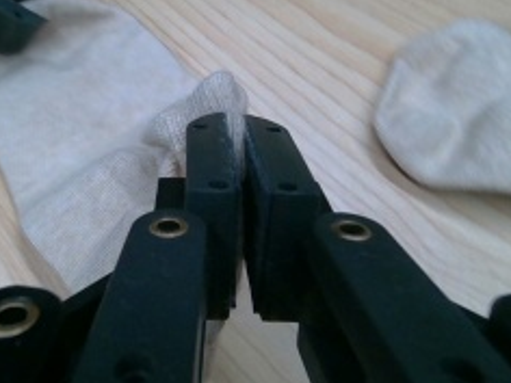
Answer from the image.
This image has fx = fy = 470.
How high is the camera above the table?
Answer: The lens's height over the table is 142 mm.
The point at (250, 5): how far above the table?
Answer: Measured up from the table, the point at (250, 5) is at 0 mm.
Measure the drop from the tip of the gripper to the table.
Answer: To bring its tips level with the table, the hand must descend 46 mm.
